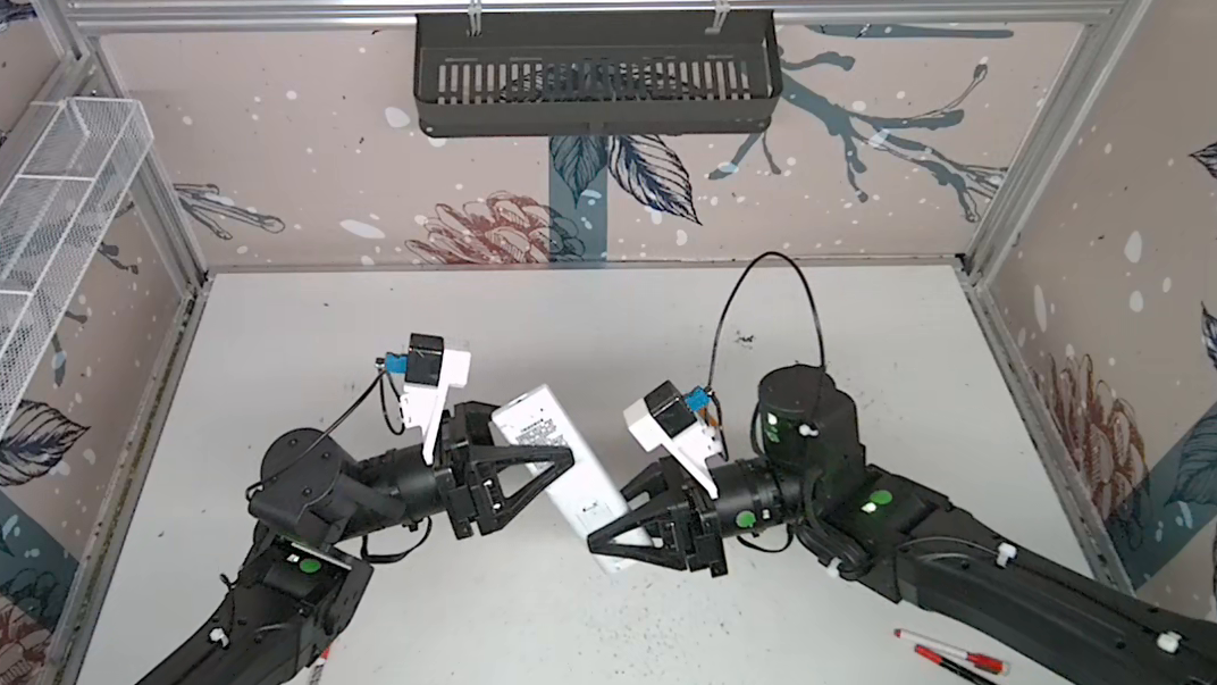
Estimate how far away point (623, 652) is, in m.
0.877
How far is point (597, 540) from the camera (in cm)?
66.3
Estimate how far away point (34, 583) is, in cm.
92.0
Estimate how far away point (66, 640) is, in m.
0.948
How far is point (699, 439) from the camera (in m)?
0.640
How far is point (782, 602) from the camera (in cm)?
90.2
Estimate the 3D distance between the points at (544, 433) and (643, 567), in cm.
37.4
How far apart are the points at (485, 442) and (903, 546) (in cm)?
32.4
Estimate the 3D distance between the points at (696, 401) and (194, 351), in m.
0.815
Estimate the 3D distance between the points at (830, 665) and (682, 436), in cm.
40.5
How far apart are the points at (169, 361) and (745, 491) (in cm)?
91.5
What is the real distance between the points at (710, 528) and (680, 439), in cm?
7.0
